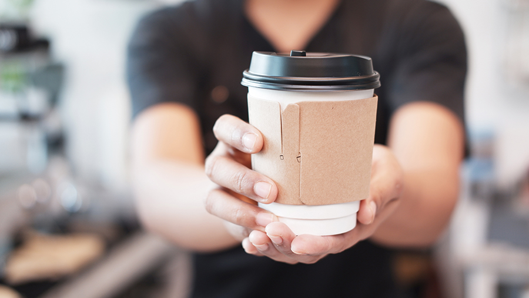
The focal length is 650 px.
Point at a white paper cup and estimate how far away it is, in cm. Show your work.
Position in the image: (314, 139)
Opposite edges: (305, 52), (324, 234)
Span in the image = sqrt((324 - 305)^2 + (234 - 52)^2) = 183 px
Actual span: about 12.3 cm
Distance = focal length * actual span / span in the image = 650 * 12.3 / 183 = 43.7 cm
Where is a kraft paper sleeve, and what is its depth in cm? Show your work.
Position in the image: (316, 148)
Opposite edges: (250, 123), (370, 160)
Span in the image = sqrt((370 - 250)^2 + (160 - 123)^2) = 126 px
Actual span: about 8.5 cm
Distance = focal length * actual span / span in the image = 650 * 8.5 / 126 = 43.8 cm
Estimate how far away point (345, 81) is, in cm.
41.7
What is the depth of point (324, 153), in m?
0.43
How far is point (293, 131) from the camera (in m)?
0.43
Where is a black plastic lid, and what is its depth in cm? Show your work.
Position in the image: (310, 72)
Opposite edges: (244, 70), (377, 73)
Span in the image = sqrt((377 - 244)^2 + (73 - 70)^2) = 133 px
Actual span: about 8.6 cm
Distance = focal length * actual span / span in the image = 650 * 8.6 / 133 = 42.0 cm
